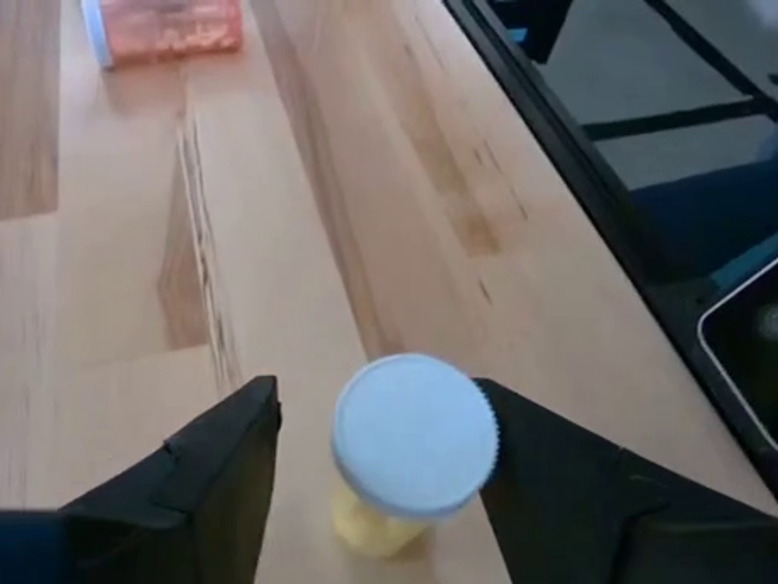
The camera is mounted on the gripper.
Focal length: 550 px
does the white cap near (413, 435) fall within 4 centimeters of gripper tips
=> Yep
